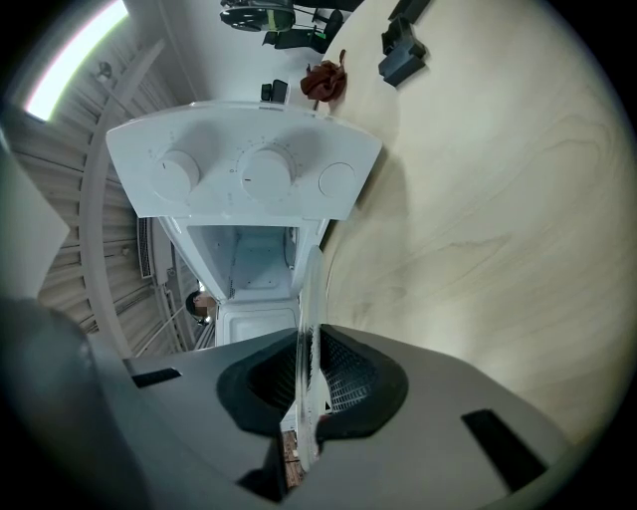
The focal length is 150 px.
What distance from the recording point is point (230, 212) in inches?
5.44

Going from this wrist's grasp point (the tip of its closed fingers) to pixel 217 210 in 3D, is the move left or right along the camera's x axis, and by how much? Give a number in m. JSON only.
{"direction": "left", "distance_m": 0.092}

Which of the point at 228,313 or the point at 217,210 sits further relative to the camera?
the point at 228,313

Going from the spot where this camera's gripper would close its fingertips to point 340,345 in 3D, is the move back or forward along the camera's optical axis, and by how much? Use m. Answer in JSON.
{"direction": "back", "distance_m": 0.022}

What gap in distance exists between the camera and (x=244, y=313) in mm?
386

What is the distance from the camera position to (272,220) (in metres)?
0.202

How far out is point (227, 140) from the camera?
8.5cm

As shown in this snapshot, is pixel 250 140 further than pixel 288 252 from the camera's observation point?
No

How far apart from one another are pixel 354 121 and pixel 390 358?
0.275m

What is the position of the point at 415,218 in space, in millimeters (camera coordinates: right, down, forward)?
(82, -29, 109)

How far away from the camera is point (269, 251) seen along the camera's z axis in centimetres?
54.4

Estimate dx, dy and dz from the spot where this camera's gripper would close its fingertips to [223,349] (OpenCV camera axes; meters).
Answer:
(-0.044, 0.000, -0.039)

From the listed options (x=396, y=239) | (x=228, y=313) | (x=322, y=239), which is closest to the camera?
(x=396, y=239)

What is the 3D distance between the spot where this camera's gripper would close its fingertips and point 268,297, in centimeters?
35.5

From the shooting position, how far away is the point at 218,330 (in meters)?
0.339

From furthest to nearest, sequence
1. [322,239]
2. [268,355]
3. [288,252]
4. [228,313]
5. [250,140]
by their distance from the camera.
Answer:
[288,252] → [228,313] → [322,239] → [250,140] → [268,355]

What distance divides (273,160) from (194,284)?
4453 mm

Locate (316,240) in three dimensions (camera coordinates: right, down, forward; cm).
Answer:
(0.0, -2.2, 25.5)

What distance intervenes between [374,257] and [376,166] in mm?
102

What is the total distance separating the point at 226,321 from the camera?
359 millimetres

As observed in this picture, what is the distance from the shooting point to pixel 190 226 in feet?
0.591

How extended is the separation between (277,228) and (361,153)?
462 millimetres

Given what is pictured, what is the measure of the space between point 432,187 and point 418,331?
0.376ft

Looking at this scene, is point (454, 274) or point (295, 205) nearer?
point (454, 274)

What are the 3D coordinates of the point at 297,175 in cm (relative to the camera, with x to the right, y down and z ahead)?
(-1.7, -6.8, 12.3)

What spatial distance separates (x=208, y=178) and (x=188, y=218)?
3.92 inches

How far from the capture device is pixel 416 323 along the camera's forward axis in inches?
4.15
